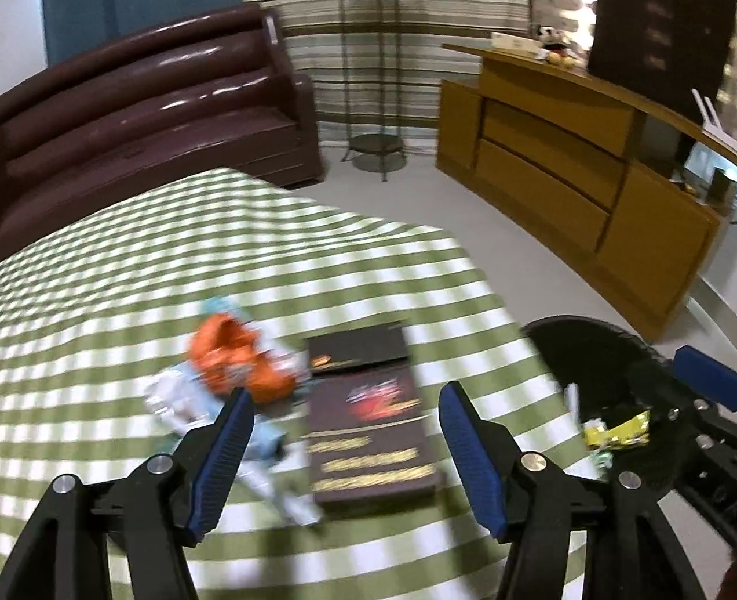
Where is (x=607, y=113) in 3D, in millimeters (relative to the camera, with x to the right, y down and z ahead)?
(711, -542, 759)

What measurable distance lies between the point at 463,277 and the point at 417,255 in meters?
0.040

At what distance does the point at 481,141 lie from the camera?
1377mm

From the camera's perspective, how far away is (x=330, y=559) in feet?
0.405

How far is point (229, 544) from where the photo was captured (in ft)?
0.411

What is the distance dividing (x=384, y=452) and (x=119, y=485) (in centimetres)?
10.3

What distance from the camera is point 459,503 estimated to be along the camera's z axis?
0.140 m

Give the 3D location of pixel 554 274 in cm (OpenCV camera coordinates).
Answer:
(68.2, -9.5, 117.0)

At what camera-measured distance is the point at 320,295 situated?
23.6 centimetres

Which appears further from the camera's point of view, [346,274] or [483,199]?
[483,199]

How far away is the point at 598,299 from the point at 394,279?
3.762 ft

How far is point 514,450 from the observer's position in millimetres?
79

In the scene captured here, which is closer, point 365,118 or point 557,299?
point 557,299

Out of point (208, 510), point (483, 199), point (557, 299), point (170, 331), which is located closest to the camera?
point (208, 510)

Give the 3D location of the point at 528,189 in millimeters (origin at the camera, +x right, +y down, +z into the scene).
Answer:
(628, -429, 1244)

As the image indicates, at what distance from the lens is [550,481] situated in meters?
0.065

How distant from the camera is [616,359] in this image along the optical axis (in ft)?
1.076

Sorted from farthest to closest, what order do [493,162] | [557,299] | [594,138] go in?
[493,162], [557,299], [594,138]

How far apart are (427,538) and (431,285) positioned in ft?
0.543

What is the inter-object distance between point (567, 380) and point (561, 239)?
3.297 feet

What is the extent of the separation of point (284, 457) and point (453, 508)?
0.085m

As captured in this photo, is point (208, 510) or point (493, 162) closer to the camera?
point (208, 510)

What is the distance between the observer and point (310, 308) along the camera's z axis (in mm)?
228
